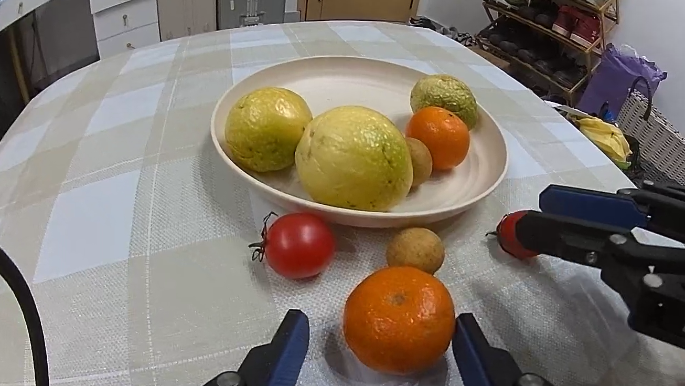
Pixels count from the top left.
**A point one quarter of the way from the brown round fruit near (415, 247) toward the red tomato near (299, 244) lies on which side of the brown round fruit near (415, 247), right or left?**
Left.

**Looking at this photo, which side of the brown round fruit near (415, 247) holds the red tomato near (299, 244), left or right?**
Left.

